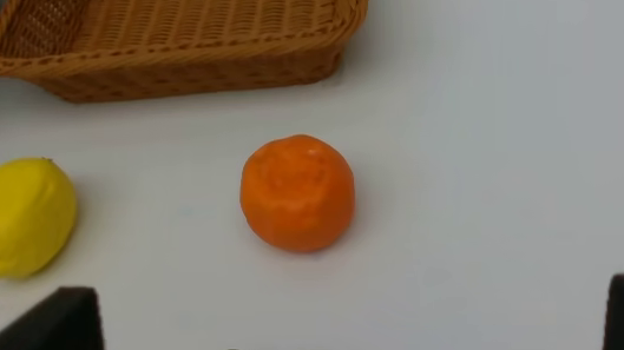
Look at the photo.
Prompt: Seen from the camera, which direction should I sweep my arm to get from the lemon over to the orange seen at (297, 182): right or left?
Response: right

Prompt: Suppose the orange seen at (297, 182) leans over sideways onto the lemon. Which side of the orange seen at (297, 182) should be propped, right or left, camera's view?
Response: left

